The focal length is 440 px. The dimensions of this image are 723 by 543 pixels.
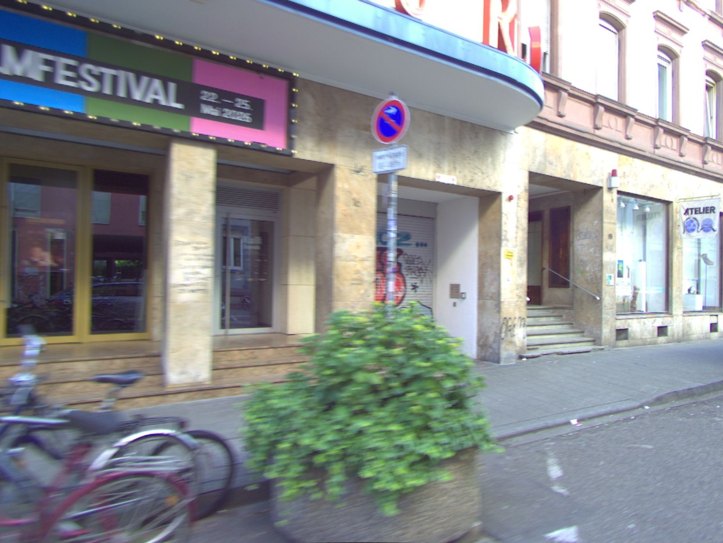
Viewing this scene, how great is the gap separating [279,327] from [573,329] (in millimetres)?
6553

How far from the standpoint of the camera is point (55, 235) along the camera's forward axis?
249 inches

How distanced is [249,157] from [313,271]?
1760 millimetres

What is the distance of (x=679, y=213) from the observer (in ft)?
36.8

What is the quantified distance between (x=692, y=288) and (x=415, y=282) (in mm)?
9886

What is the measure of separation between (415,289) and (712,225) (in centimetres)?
976

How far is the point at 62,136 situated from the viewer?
239 inches

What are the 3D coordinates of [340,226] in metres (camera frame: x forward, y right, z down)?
(6.32, -0.30, -0.61)

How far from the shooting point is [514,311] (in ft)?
27.4

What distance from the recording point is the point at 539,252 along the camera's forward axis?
1107cm

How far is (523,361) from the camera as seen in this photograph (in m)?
7.82

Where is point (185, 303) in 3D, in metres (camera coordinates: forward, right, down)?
(5.21, -2.06, 0.36)

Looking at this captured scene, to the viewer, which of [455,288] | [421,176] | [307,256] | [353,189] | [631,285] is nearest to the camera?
[353,189]

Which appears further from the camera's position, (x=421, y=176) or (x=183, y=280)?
(x=421, y=176)

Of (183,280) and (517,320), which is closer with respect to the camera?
(183,280)

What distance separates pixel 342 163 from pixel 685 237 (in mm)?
12092

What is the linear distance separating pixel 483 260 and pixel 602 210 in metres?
3.64

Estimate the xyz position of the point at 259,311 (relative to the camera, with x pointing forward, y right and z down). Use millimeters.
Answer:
(9226, -2126, 792)

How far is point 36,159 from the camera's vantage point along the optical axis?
6.19 metres

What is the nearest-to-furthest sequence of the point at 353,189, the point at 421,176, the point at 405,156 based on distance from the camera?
the point at 405,156
the point at 353,189
the point at 421,176

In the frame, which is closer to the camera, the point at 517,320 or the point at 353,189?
the point at 353,189

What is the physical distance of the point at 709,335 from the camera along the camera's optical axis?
466 inches

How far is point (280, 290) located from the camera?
25.6 feet
